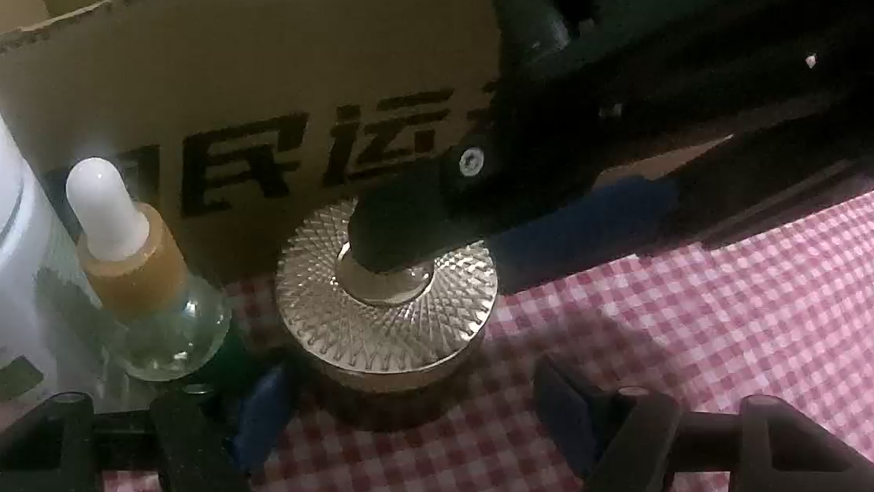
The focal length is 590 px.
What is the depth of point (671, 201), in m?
0.136
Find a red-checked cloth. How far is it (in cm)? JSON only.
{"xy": [819, 314], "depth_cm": 18.9}
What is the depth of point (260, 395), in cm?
11.8
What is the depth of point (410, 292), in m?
0.139
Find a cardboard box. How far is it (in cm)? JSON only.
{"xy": [233, 101], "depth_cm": 13.4}
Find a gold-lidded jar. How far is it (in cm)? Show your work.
Position in the image: (386, 339)
Endpoints: (275, 285), (471, 352)
Size in the image = sqrt((471 - 275)**2 + (352 - 285)**2) = 207 px
Actual size ~ 5.0 cm
Depth = focal length * actual size / size in the image = 590 * 5.0 / 207 = 14.3 cm
